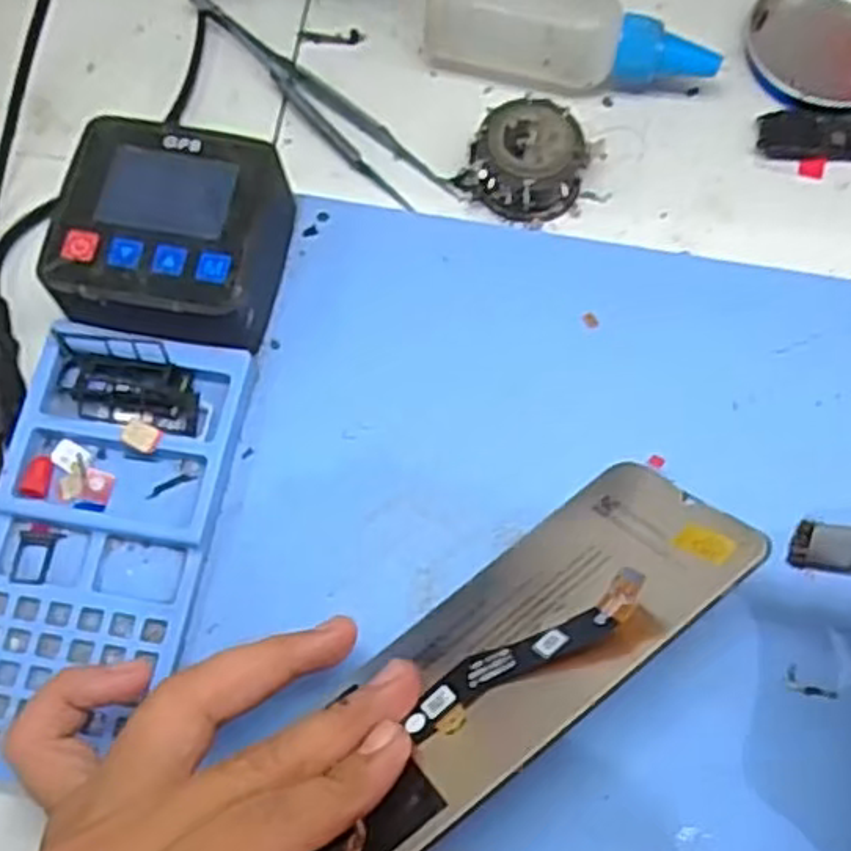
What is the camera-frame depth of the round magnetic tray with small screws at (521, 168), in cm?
35.0
